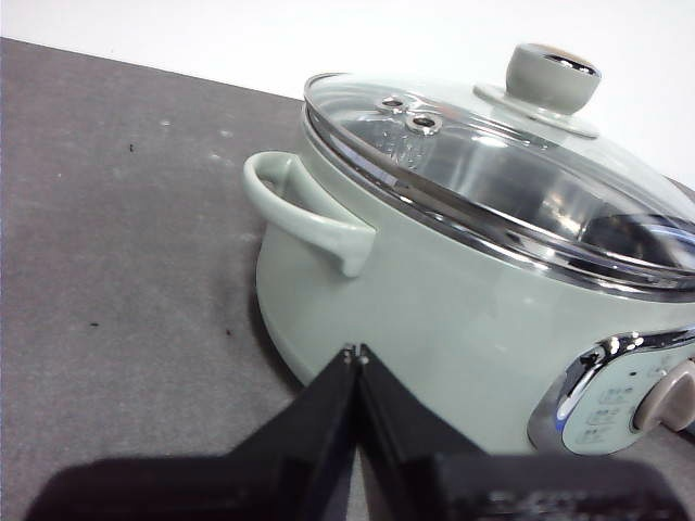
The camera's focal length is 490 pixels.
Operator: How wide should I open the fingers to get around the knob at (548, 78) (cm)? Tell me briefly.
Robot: I'd put it at 2.9 cm.
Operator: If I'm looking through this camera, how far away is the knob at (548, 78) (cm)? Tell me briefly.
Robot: The depth is 23.9 cm.
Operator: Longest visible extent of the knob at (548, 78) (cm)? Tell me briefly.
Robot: Estimated 4.3 cm.
